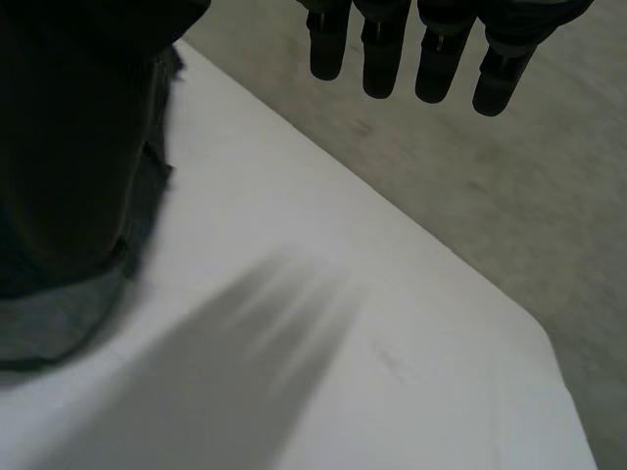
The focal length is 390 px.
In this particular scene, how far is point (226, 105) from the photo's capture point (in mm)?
576

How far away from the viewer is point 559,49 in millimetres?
524

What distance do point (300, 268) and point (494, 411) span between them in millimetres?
222

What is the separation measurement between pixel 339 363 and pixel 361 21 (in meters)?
0.549

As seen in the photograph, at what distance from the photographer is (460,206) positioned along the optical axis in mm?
633

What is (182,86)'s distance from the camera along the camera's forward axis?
535 mm

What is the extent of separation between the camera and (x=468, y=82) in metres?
0.579

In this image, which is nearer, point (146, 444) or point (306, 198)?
point (146, 444)

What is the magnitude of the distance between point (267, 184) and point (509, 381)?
34.3 cm

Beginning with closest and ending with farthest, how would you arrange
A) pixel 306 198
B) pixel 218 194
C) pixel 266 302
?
pixel 266 302 → pixel 218 194 → pixel 306 198

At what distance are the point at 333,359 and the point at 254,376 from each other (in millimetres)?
72

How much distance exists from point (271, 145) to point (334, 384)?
37.2cm

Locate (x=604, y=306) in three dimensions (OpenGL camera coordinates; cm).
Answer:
(45.4, -11.6, -58.8)

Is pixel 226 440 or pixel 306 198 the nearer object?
pixel 226 440

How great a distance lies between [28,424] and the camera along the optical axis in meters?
0.151

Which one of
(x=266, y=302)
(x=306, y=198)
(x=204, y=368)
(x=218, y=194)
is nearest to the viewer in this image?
(x=204, y=368)

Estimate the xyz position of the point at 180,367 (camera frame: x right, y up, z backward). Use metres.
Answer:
(-0.069, -0.073, -0.206)

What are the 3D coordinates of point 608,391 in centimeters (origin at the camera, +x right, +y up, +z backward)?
(48.2, -25.7, -61.6)

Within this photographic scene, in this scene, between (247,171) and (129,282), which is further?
(247,171)

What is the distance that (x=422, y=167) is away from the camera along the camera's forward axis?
0.640m

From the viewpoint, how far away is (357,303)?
1.169ft

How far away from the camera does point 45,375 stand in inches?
6.57

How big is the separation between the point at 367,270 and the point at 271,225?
11.8cm
